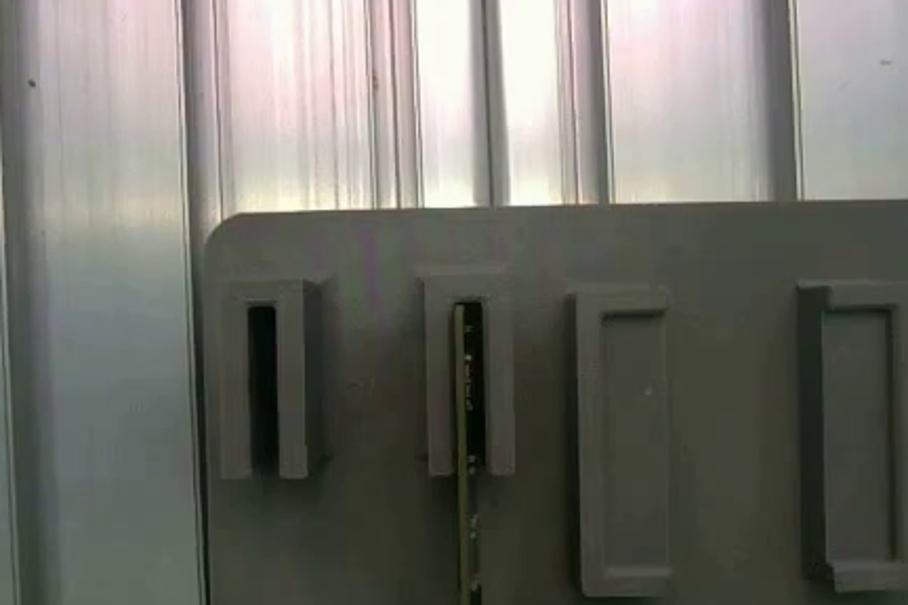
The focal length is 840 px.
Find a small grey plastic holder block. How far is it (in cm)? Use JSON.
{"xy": [860, 330], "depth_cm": 15.8}
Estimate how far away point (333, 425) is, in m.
0.167
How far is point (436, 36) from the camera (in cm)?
17.5
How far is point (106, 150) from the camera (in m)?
0.176
